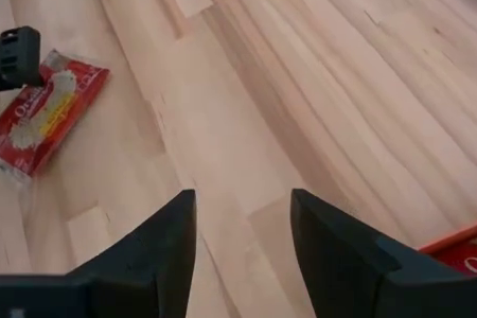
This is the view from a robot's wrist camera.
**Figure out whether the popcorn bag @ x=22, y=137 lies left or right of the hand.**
Left

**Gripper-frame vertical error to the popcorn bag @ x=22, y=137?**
Down: 84 mm

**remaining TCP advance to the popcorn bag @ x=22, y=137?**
~295 mm

